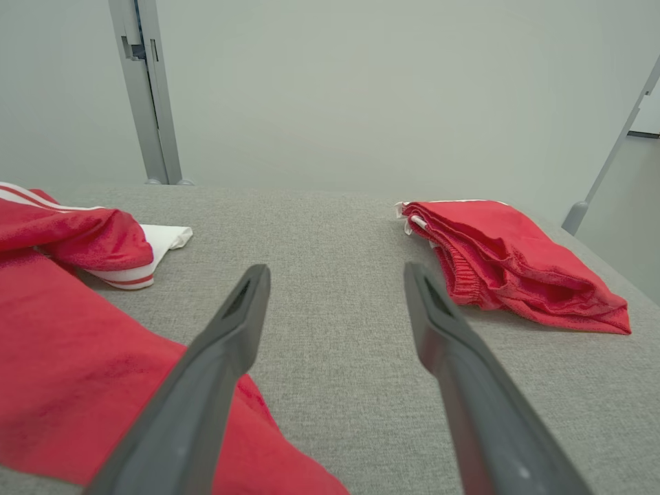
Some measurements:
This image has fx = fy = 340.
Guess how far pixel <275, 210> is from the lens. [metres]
roughly 0.376 metres
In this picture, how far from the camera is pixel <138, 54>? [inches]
roughly 23.1 inches
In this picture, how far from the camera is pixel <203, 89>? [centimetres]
roughly 62.7 centimetres
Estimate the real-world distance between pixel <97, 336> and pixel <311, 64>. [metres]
roughly 0.600 metres
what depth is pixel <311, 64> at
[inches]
roughly 24.5 inches
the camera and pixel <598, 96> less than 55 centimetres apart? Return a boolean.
false
